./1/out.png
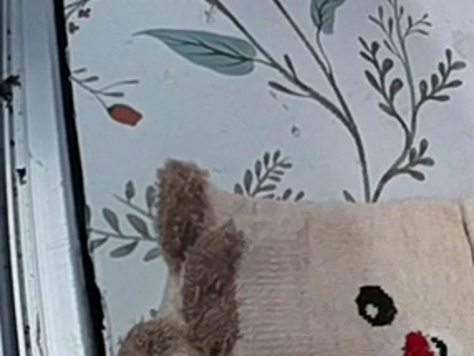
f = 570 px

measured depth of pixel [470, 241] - 11.5cm
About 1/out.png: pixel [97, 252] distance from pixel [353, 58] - 9.3cm
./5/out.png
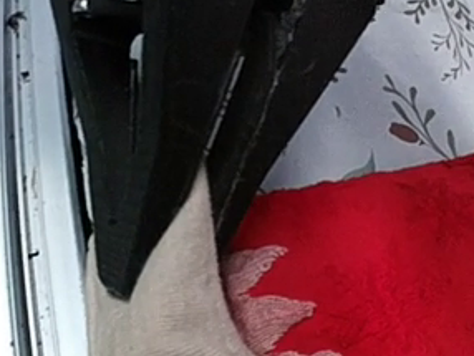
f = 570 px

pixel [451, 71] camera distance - 20.1cm
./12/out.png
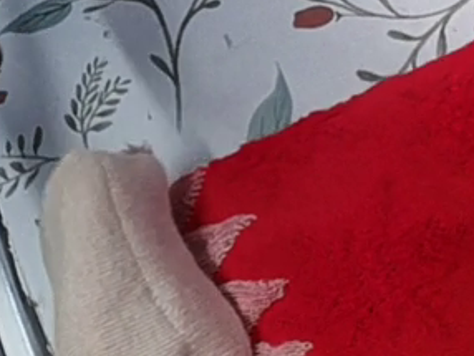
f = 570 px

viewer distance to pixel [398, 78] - 11.4cm
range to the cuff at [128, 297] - 9.4cm
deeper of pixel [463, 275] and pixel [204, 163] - Pixel [204, 163]
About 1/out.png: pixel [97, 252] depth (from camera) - 12.0cm
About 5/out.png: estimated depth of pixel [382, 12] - 21.3cm
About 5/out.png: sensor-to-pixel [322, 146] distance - 16.9cm
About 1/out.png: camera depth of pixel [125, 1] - 16.0cm
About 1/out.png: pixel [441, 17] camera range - 18.1cm
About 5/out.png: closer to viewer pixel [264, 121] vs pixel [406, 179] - Pixel [264, 121]
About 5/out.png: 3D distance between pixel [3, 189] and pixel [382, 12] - 15.5cm
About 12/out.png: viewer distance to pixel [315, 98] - 12.9cm
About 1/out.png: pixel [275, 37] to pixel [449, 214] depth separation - 4.3cm
